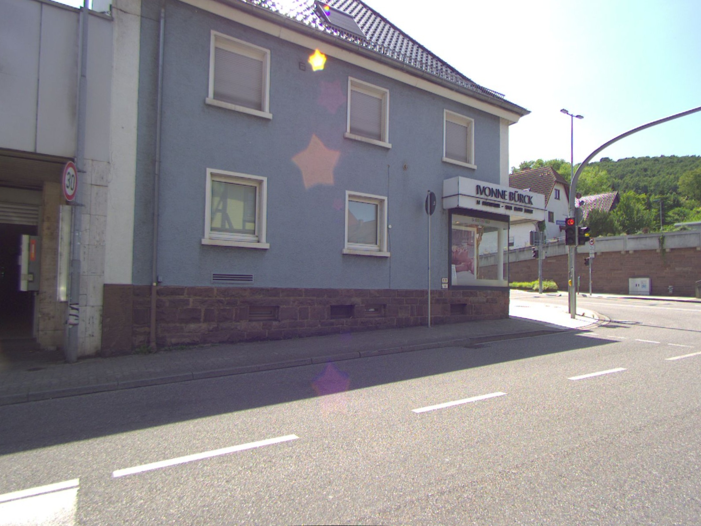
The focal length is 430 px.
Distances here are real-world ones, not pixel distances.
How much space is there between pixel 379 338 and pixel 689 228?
3454 cm

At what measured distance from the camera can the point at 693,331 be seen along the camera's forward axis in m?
11.1

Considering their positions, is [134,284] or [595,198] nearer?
[134,284]

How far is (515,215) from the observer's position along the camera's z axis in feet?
47.8

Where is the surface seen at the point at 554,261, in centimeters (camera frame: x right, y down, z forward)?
(1945, -15, 4172)

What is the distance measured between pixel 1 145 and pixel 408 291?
8885 millimetres

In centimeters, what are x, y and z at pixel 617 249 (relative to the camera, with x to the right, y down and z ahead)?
(2260, -108, 3709)

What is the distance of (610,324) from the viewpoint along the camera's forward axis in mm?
12385

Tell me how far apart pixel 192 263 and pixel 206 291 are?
59 cm

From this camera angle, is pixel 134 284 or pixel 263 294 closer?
pixel 134 284

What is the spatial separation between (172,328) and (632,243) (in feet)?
127

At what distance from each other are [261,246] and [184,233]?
1610 mm

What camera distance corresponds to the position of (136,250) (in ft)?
25.4

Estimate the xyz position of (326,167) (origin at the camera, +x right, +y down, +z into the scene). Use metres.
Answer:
(-0.57, -2.17, 10.18)

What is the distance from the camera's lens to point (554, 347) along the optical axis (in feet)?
29.0

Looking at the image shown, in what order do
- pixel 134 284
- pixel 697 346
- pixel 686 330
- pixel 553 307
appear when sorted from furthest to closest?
pixel 553 307 > pixel 686 330 > pixel 697 346 > pixel 134 284

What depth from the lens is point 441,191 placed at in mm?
12243

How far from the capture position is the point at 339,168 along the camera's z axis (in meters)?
10.4

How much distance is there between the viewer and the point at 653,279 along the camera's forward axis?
34.9 metres

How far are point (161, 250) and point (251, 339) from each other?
2487 millimetres

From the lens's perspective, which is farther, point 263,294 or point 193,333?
point 263,294

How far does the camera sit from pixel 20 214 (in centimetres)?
869

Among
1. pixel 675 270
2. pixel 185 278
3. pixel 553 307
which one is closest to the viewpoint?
pixel 185 278
